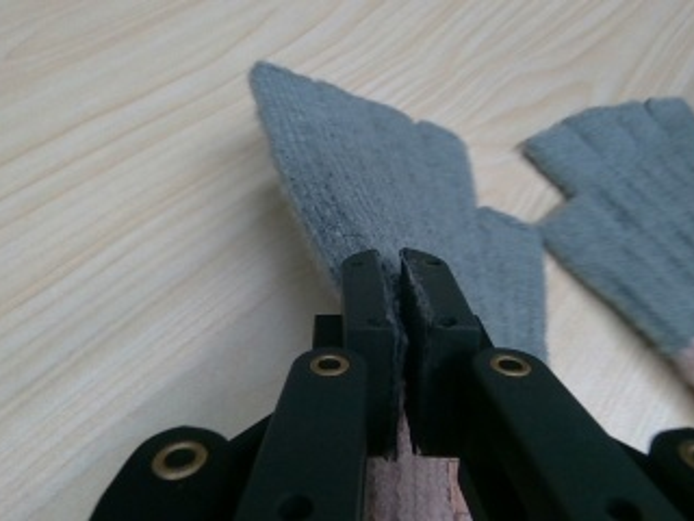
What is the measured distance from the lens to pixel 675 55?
26.1cm

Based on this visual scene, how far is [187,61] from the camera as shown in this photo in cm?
20.8

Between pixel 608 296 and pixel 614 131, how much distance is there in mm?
86

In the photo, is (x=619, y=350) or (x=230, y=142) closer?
(x=619, y=350)

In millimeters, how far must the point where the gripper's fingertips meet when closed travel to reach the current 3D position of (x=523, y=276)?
81

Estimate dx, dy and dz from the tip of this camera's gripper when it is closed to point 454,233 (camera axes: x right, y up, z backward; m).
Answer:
(0.029, 0.017, -0.059)

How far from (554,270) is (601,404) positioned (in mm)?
51

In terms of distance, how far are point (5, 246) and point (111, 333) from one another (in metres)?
0.05

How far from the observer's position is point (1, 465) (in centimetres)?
12.8

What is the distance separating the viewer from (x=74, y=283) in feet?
0.51

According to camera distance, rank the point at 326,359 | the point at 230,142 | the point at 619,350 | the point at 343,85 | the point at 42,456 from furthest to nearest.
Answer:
the point at 343,85 → the point at 230,142 → the point at 619,350 → the point at 42,456 → the point at 326,359

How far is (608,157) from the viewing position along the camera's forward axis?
209mm

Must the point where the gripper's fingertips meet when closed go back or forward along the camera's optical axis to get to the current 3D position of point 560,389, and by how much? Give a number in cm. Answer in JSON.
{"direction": "back", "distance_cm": 4.7}

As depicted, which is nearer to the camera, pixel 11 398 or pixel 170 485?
pixel 170 485

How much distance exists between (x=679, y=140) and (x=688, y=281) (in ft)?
0.26

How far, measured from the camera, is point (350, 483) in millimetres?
51

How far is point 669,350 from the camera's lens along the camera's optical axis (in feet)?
0.55

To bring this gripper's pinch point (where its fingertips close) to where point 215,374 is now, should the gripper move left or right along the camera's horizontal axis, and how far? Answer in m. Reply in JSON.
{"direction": "left", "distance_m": 0.051}

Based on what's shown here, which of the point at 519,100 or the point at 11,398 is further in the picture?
the point at 519,100

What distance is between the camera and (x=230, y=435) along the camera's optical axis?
13.9 cm

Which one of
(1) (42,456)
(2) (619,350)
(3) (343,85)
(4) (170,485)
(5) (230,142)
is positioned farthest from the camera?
(3) (343,85)

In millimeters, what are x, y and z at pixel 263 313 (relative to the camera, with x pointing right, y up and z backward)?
(-28, -18, -158)

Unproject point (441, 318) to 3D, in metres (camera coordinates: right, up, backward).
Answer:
(0.016, -0.010, -0.079)

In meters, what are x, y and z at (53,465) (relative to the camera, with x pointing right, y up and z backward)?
(-0.081, -0.057, -0.129)

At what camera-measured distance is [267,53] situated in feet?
0.71

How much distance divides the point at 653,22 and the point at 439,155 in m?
0.19
